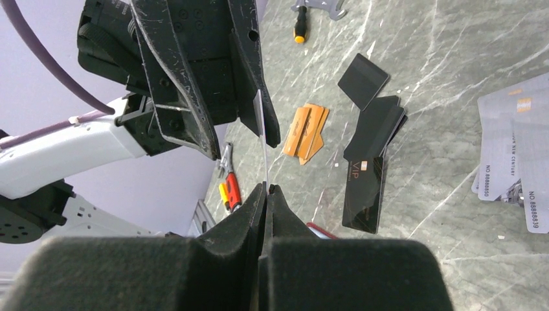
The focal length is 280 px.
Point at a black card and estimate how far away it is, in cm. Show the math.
Location: (362, 81)
Opposite edges: (349, 97), (374, 64)
Size in the image = sqrt((374 - 349)^2 + (97 - 64)^2) = 41 px
Real size: about 5.3 cm
Depth = focal length * real size / size in the image = 280 * 5.3 / 41 = 36.2 cm
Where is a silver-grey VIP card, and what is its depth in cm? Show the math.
Location: (531, 124)
Opposite edges: (531, 97), (531, 231)
Size in the image = 231 - 97 = 134 px
Real size: about 9.9 cm
Depth = focal length * real size / size in the image = 280 * 9.9 / 134 = 20.7 cm
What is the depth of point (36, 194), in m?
0.370
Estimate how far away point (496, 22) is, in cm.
25.0
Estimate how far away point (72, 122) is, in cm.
32.2
